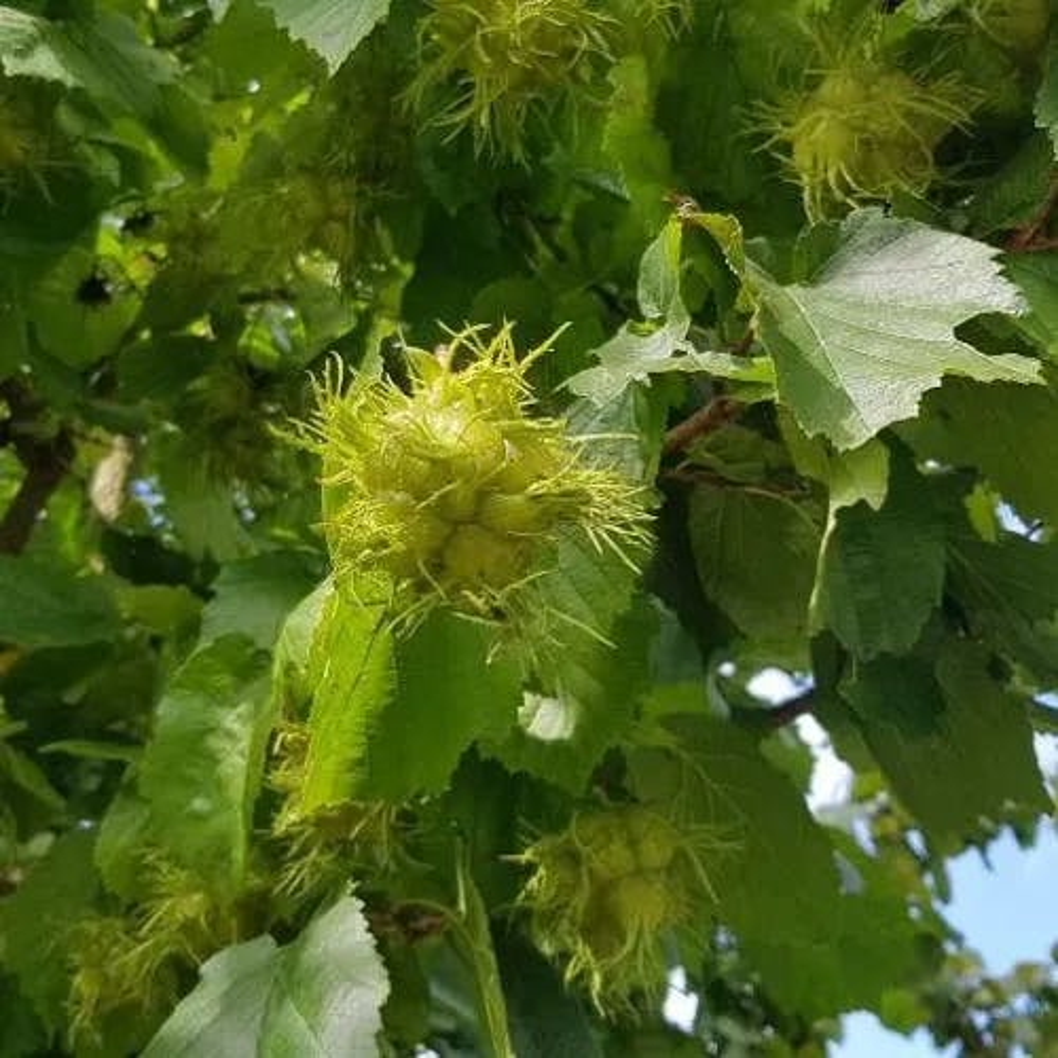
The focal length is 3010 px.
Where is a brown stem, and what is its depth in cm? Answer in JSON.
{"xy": [701, 424], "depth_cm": 68.4}
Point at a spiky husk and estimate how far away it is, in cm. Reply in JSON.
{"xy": [460, 483], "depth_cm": 58.0}
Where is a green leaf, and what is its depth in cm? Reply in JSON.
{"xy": [764, 864], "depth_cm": 79.4}
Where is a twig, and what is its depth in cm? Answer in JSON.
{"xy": [775, 714], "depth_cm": 91.5}
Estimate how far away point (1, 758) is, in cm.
86.1
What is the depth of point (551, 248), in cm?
82.3
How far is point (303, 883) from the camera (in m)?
0.738
